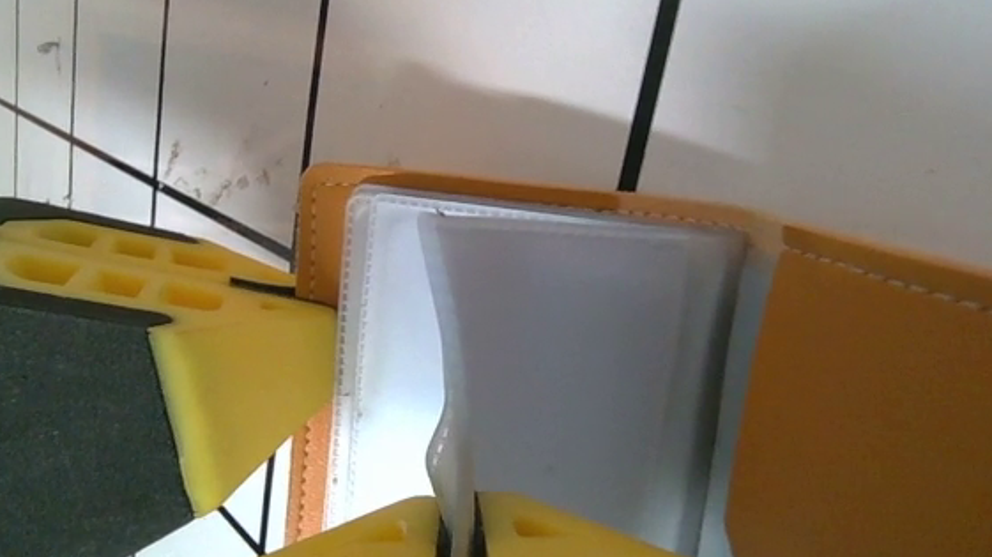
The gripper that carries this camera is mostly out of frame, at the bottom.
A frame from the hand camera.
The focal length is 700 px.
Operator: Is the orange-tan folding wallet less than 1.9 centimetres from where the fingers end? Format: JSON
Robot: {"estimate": false}
